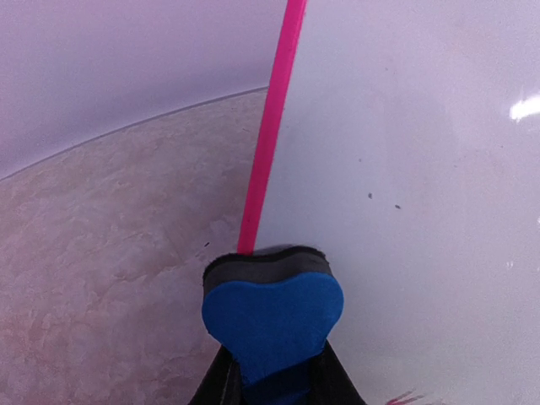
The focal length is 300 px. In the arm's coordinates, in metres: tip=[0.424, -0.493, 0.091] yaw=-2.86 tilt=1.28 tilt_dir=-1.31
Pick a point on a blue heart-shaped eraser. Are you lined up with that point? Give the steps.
Blue heart-shaped eraser: at (273, 324)
Going straight down, the gripper lands at: (274, 350)
Offset right in the image ≈ -0.002 m
Offset up in the image ≈ 0.000 m
Image right, in the arm's axes = (cos(yaw), sin(yaw)) = (cos(-2.86), sin(-2.86)) = (-0.961, -0.278)
Image up, in the arm's axes = (-sin(yaw), cos(yaw)) = (0.278, -0.961)
Move = offset right × image right + offset up × image up = -0.002 × (-0.961, -0.278) + 0.000 × (0.278, -0.961) = (0.002, 0.001) m
Goal = tip + move = (0.424, -0.493) + (0.002, 0.001) = (0.426, -0.492) m
Length of the move = √(0.002² + 0.001²) = 0.002 m
Lined up (within 0.02 m)? 0.002 < 0.02, so yes
